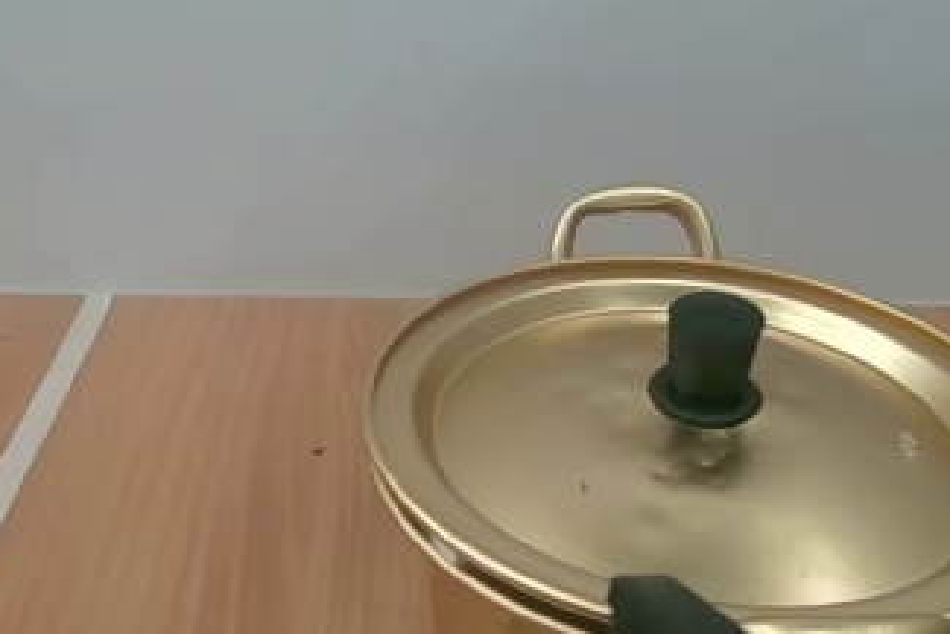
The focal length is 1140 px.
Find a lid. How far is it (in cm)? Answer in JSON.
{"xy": [743, 433], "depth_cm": 27.5}
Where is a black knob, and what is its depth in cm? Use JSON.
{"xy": [705, 390], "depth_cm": 27.6}
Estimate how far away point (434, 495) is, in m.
0.257
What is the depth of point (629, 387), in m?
0.292
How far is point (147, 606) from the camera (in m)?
0.334
